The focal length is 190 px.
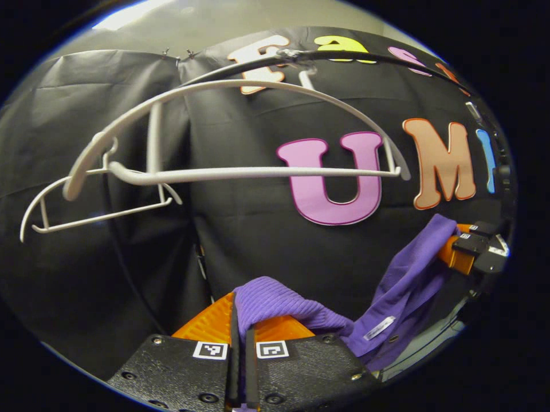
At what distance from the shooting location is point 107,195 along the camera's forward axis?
0.222m

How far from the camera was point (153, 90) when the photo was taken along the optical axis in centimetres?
43.6

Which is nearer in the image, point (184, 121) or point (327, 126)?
point (327, 126)

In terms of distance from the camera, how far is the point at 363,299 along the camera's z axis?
494 mm

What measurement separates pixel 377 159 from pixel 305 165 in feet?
0.670

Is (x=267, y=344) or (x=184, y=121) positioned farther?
(x=184, y=121)

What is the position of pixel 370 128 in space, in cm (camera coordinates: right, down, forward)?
(27.5, -24.0, 41.9)

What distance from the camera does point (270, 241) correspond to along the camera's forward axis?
22.00 inches

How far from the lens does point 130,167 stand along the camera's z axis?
1.257 ft

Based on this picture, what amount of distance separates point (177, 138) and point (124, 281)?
548mm

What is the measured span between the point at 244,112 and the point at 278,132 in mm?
146

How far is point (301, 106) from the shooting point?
1.531 feet

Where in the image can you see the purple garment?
[392,286]

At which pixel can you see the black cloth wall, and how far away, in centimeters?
[117, 240], 22.9 centimeters

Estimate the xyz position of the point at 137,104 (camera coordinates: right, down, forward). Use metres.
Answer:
(-0.430, -0.396, 0.386)

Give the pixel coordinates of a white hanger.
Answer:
(243, 171)

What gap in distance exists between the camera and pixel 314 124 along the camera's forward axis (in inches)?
18.35

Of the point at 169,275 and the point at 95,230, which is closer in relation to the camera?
the point at 95,230

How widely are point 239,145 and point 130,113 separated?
1.664 feet

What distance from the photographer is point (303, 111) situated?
46.6 cm

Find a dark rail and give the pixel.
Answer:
[363, 55]
